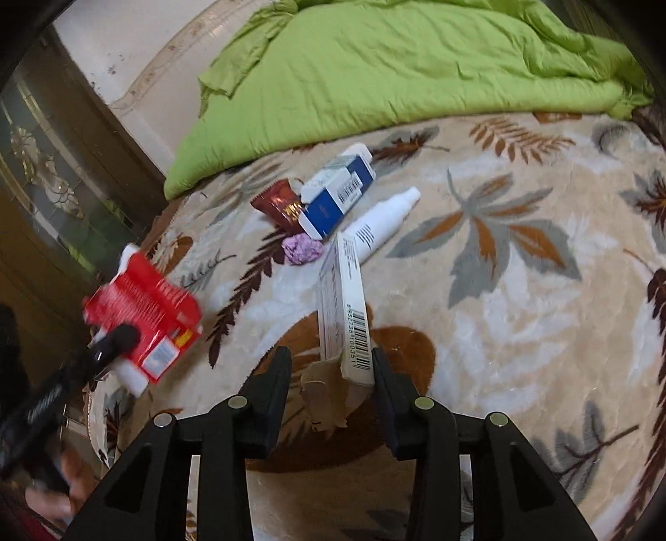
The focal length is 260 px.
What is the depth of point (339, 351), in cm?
11.6
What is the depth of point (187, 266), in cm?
34.0
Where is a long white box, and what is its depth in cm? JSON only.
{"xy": [346, 308], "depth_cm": 12.5}
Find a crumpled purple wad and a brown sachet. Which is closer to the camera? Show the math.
Crumpled purple wad: at (303, 249), depth ≈ 22.4 cm
Brown sachet: at (279, 204), depth ≈ 25.0 cm
Compare the depths: 22.4 < 25.0
Closer: crumpled purple wad
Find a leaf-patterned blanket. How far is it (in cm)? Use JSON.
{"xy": [520, 291], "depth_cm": 13.3}
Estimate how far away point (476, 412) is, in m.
0.107
